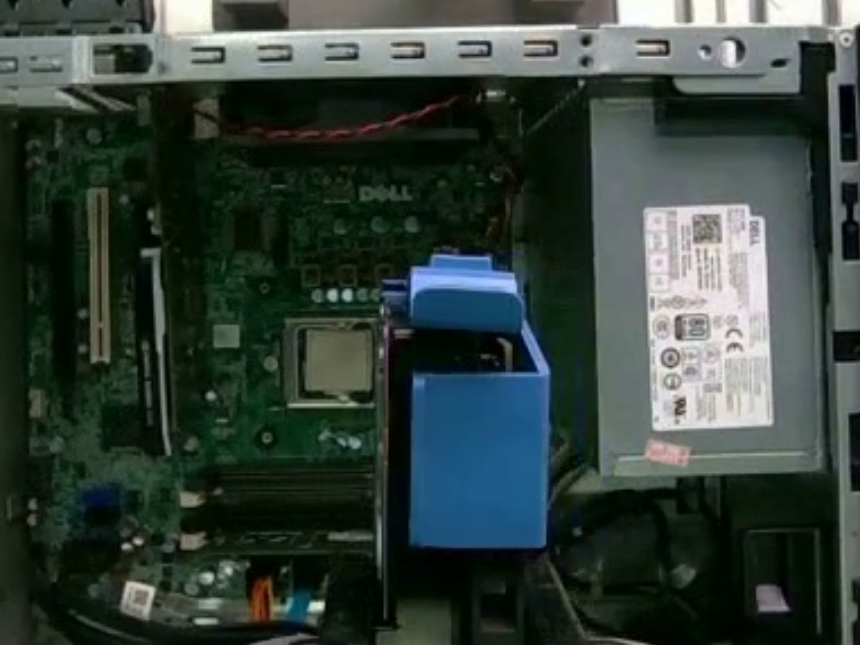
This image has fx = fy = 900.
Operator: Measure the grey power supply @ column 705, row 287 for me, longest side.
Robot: 0.120 meters
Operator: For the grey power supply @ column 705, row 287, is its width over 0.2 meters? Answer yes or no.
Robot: no
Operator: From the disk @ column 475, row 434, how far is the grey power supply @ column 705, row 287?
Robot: 0.206 meters
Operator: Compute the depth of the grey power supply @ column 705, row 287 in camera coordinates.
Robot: 0.310 meters
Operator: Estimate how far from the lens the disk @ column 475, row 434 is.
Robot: 0.128 meters
